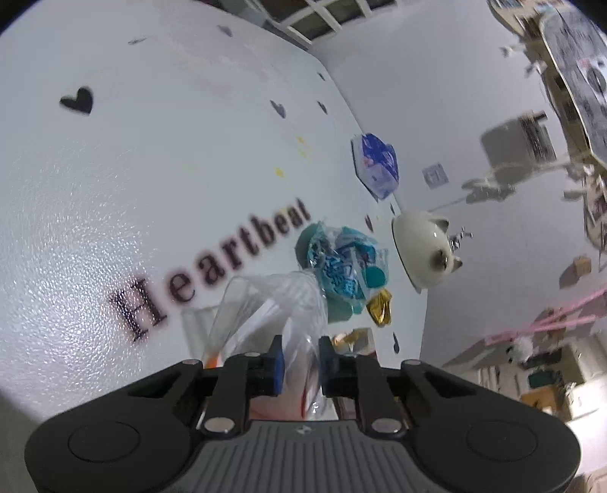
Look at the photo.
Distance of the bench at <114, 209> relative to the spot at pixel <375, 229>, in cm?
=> Around 41.8cm.
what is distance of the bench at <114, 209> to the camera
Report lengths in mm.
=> 123mm or so.
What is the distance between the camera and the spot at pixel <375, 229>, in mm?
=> It's about 472mm away.
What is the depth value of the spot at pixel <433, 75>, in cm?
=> Estimated at 51.5cm.
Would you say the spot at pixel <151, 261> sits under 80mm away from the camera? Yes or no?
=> no
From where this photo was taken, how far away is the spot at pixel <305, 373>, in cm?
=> It's roughly 13.7cm from the lens.
